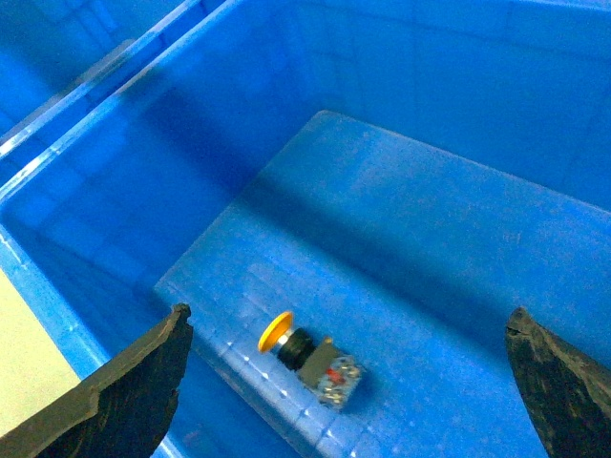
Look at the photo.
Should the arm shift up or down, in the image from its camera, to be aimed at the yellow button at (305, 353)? down
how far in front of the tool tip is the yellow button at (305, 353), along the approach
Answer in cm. 13.0 cm
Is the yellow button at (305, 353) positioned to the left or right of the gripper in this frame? left
